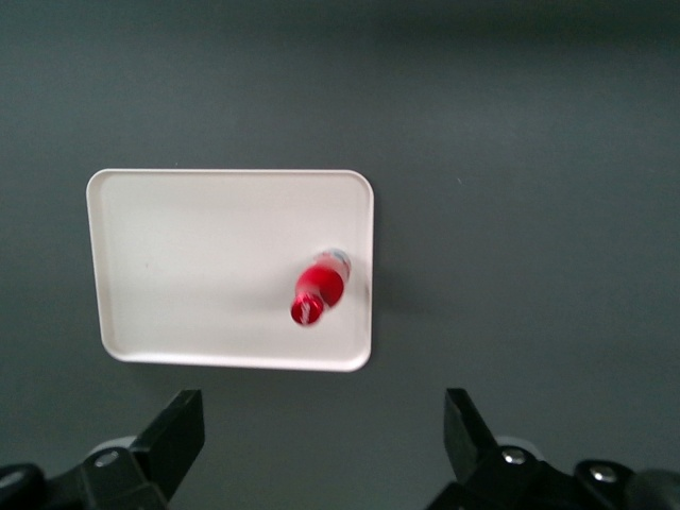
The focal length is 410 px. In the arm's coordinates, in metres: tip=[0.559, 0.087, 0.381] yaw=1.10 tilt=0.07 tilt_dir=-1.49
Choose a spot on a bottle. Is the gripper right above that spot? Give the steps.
Bottle: at (320, 287)
Going straight down, the gripper lands at: (357, 246)
Offset right in the picture ≈ -0.031 m
Offset up in the picture ≈ -0.018 m
Picture right, in the arm's axes = (cos(yaw), sin(yaw)) = (cos(1.10), sin(1.10)) = (0.454, 0.891)
Picture up, in the arm's axes = (-sin(yaw), cos(yaw)) = (-0.891, 0.454)
Move = offset right × picture right + offset up × picture up = -0.031 × (0.454, 0.891) + (-0.018) × (-0.891, 0.454) = (0.002, -0.036) m
Goal = tip + move = (0.559, 0.087) + (0.002, -0.036) = (0.561, 0.051) m
Distance to move = √(0.002² + (-0.036)²) = 0.036 m
Lined up (within 0.02 m)? 0.036 ≥ 0.02, so no
